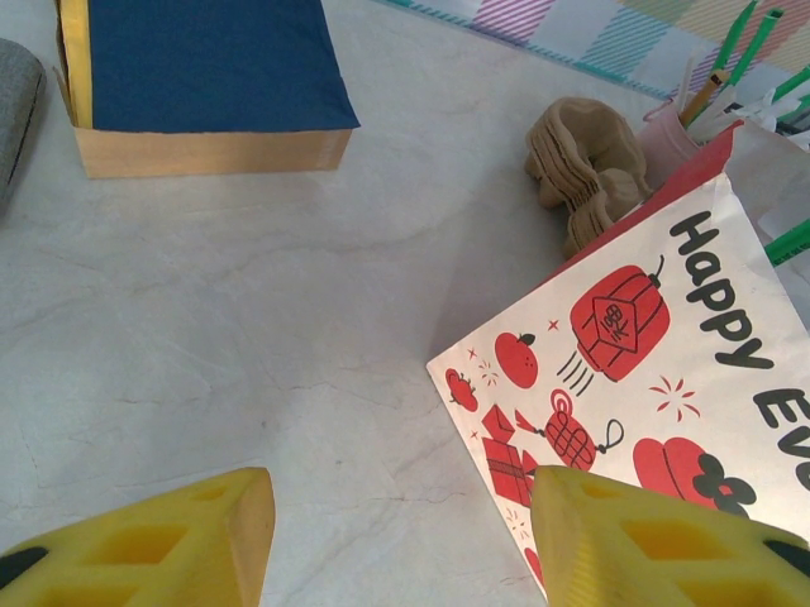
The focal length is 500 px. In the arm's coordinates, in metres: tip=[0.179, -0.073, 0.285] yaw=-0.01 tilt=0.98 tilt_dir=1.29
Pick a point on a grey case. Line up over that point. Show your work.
Grey case: pixel (20, 70)
Going straight down, the gripper lands at: (241, 538)
Error right in the picture ≈ -0.198 m
Error up in the picture ≈ 0.302 m
Picture right, in the arm's axes = (cos(yaw), sin(yaw)) = (cos(-0.01), sin(-0.01)) = (1.000, -0.010)
Picture up, in the arm's axes = (-sin(yaw), cos(yaw)) = (0.010, 1.000)
Move = error right * picture right + error up * picture up = -0.198 * (1.000, -0.010) + 0.302 * (0.010, 1.000) = (-0.195, 0.304) m
Target = tip + move = (0.179, -0.073) + (-0.195, 0.304) = (-0.016, 0.231) m
Length of the move = sqrt((-0.195)^2 + 0.304^2) = 0.361 m
Lined up before moving (within 0.02 m)? 0.361 >= 0.02, so no
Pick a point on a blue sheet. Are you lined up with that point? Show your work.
Blue sheet: pixel (181, 66)
Going straight down, the gripper lands at: (241, 538)
Error right in the picture ≈ -0.100 m
Error up in the picture ≈ 0.351 m
Picture right, in the arm's axes = (cos(yaw), sin(yaw)) = (cos(-0.01), sin(-0.01)) = (1.000, -0.010)
Picture up, in the arm's axes = (-sin(yaw), cos(yaw)) = (0.010, 1.000)
Move = error right * picture right + error up * picture up = -0.100 * (1.000, -0.010) + 0.351 * (0.010, 1.000) = (-0.096, 0.352) m
Target = tip + move = (0.179, -0.073) + (-0.096, 0.352) = (0.083, 0.279) m
Length of the move = sqrt((-0.096)^2 + 0.352^2) = 0.365 m
Lined up (within 0.02 m)? 0.365 >= 0.02, so no
